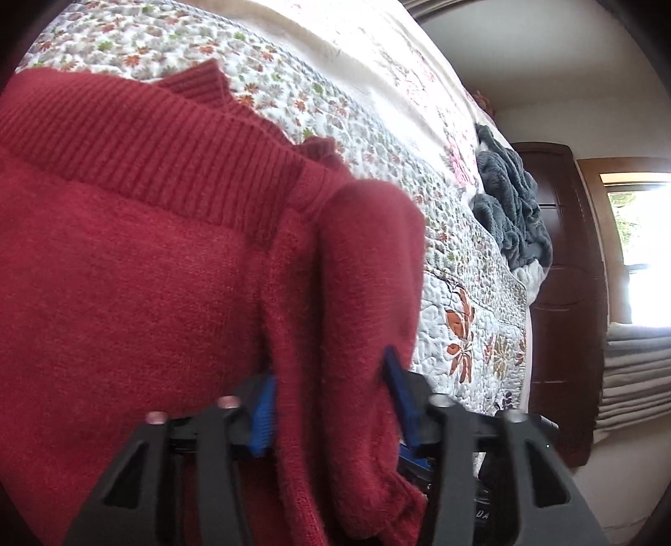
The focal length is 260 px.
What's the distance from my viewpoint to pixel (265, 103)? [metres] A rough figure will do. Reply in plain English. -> From where the picture was taken, pixel (265, 103) is about 0.15 metres away.
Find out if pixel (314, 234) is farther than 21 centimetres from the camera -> no
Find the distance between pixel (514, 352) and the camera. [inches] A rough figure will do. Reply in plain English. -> Pixel (514, 352) is at a depth of 25 inches.
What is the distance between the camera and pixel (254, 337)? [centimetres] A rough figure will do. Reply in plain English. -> The estimated depth of pixel (254, 337) from the camera is 12 centimetres.
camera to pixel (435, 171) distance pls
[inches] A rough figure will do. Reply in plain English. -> Measured from the camera, pixel (435, 171) is 14 inches away.
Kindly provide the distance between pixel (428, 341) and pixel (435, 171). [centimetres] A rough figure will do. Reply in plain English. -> The segment joining pixel (428, 341) and pixel (435, 171) has a length of 26 centimetres.
